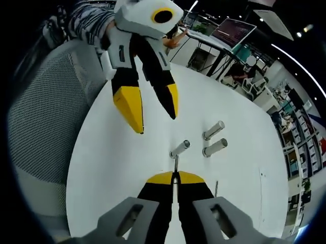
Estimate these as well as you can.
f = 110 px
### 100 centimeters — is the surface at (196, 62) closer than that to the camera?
No.

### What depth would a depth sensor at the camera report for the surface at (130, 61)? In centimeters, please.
Depth: 9.2 centimeters.

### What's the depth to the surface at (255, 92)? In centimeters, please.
249.4 centimeters from the camera.

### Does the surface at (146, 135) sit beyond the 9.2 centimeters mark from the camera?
Yes.

